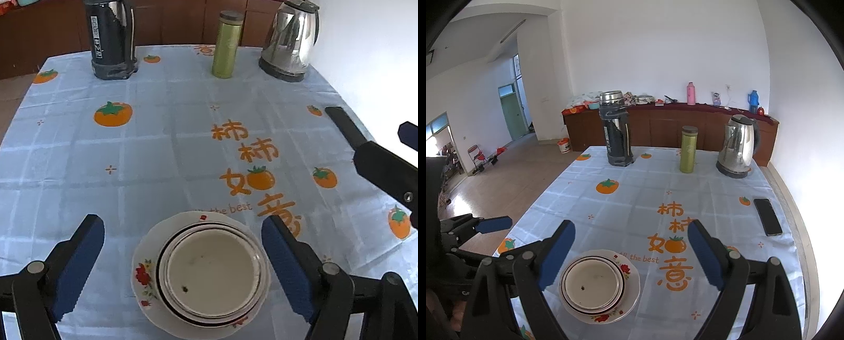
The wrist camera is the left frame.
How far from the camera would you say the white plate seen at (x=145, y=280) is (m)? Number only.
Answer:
0.277
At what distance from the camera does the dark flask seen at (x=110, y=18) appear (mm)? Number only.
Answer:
455
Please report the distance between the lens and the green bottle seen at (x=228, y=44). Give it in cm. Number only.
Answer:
56.8
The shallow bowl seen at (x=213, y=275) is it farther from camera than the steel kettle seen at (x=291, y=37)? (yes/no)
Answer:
no
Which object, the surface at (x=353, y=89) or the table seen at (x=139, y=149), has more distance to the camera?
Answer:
surface at (x=353, y=89)
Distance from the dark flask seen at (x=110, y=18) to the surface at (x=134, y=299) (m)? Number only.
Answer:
0.574
